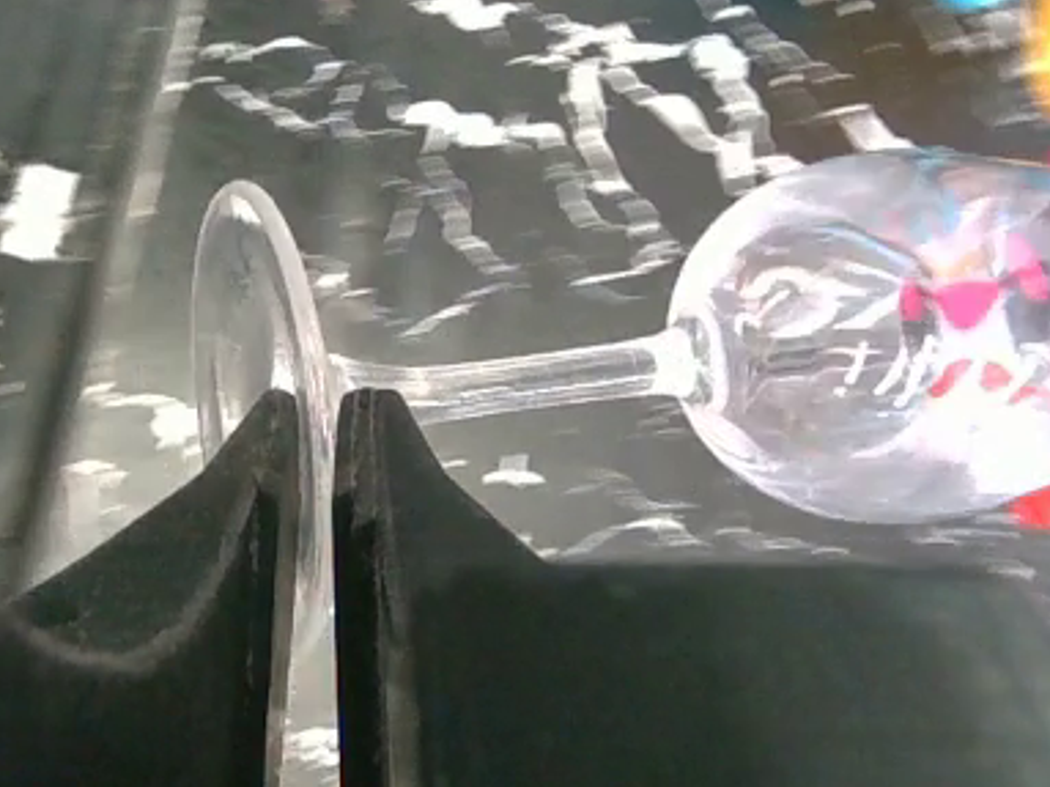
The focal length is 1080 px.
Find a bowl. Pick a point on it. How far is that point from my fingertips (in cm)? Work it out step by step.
Where the fingertips would meet: at (327, 408), depth ≈ 14.9 cm
Bowl: at (947, 338), depth ≈ 17.8 cm
Ahead = object depth - fingertip depth = 17.8 - 14.9 = 2.9 cm
Right of the fingertips ≈ 10.1 cm
Down from the fingertips ≈ -0.8 cm
Straight-line distance = √(ahead² + right² + down²) = √(2.9² + 10.1² + (-0.8)²) = 10.5 cm
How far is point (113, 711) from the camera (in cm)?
4.6
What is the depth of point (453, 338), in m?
0.30
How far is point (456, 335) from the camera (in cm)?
30.6
